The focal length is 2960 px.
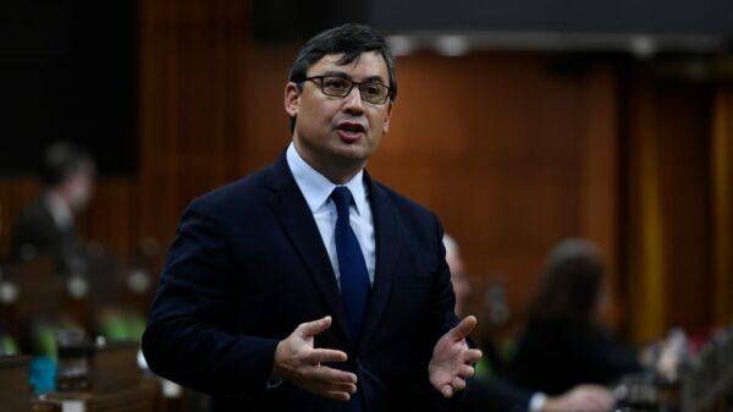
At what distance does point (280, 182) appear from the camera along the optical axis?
5113 millimetres

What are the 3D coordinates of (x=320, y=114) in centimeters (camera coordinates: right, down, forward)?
(-8, -15, 498)

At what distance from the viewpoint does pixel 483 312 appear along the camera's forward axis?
43.1 ft

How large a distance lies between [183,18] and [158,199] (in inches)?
60.4

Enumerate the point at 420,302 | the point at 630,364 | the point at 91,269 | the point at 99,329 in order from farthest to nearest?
the point at 91,269, the point at 99,329, the point at 630,364, the point at 420,302

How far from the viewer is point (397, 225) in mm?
5254

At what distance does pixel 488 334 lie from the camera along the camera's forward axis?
505 inches

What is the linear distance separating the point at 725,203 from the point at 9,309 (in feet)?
53.2

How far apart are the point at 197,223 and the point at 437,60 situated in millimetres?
20160

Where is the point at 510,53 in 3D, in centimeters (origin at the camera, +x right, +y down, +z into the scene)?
(122, -130, 2525)

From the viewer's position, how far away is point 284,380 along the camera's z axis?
484cm

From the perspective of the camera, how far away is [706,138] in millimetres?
27594

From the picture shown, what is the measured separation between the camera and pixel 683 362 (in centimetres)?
1245

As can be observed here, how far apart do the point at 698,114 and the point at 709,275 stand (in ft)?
5.26

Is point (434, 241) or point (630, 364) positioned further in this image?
point (630, 364)

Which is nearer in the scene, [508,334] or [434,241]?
[434,241]

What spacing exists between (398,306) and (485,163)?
2060 cm

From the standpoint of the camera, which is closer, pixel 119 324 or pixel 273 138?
pixel 119 324

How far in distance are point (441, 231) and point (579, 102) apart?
19937 millimetres

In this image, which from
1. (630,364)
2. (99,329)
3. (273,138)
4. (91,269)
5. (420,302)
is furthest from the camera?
(273,138)

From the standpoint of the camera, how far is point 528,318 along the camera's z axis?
421 inches

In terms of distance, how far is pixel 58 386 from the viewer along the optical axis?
6262 mm

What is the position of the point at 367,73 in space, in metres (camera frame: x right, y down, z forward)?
(0.00, -0.22, 5.00)
